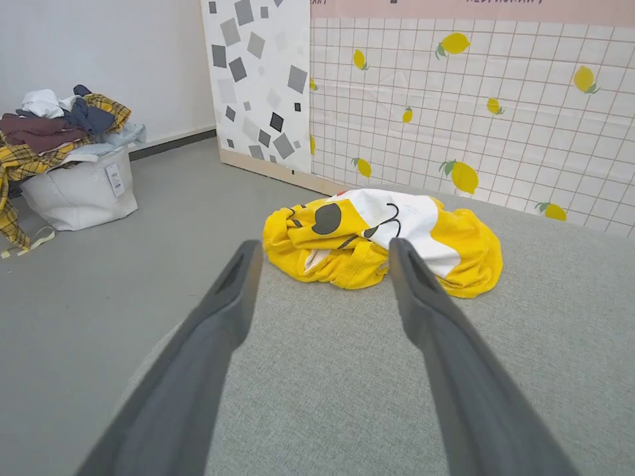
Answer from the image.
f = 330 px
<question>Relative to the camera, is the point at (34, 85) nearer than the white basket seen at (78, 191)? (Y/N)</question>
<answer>N</answer>
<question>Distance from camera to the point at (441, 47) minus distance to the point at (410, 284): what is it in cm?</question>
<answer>Seen from the camera, the point at (441, 47) lies further off than the point at (410, 284) by about 75.5 centimetres.</answer>
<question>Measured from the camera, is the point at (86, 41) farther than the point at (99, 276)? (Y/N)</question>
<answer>Y</answer>
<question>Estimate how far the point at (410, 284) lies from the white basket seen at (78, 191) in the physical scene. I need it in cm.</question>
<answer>The white basket seen at (78, 191) and the point at (410, 284) are 122.8 centimetres apart.</answer>
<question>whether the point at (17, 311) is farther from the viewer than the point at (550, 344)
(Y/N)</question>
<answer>Y</answer>
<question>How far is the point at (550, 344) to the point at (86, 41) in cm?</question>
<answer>Measured point to point, the point at (550, 344) and the point at (86, 41) are 176.8 centimetres apart.</answer>
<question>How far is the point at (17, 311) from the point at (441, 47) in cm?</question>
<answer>The estimated distance from the point at (441, 47) to the point at (17, 311) is 130.6 centimetres.</answer>
